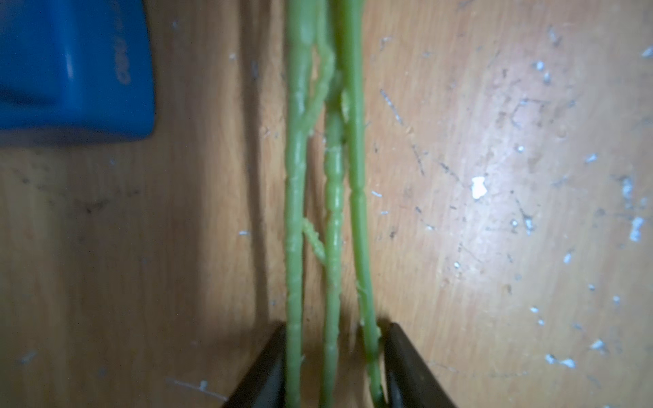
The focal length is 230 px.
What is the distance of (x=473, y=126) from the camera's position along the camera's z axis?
0.266 ft

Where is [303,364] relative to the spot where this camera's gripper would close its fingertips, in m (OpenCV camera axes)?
(-0.013, 0.014, 0.004)

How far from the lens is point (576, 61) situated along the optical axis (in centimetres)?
7.7

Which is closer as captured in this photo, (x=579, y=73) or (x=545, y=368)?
(x=579, y=73)

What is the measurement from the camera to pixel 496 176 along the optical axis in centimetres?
8.4

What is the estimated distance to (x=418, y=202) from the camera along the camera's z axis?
86 mm

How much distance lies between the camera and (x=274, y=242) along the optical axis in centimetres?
8.9

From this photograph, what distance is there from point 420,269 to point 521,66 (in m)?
0.075

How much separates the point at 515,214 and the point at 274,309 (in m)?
0.100

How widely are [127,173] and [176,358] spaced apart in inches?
2.97

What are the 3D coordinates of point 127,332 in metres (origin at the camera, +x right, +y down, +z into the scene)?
(-0.089, 0.051, 0.098)

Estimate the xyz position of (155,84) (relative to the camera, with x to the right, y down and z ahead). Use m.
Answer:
(-0.062, -0.039, 0.079)

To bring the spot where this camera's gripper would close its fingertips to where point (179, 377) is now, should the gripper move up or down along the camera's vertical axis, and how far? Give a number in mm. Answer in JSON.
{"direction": "down", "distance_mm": 21}

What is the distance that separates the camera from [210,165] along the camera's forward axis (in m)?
0.084

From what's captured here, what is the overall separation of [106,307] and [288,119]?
10.7 centimetres

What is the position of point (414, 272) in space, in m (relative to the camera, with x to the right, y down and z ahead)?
(0.032, 0.025, 0.091)

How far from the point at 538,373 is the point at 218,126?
0.162 metres

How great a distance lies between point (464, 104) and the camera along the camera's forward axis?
80 mm

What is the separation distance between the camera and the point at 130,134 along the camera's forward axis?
75mm

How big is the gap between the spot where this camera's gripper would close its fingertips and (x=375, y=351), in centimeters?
2.4

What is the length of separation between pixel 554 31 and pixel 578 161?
4.3cm

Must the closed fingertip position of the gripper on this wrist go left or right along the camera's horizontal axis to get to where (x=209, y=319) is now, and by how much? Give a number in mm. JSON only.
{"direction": "left", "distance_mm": 53}

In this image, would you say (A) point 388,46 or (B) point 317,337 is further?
(B) point 317,337

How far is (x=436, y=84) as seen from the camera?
79 mm

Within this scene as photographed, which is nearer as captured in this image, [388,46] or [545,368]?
[388,46]
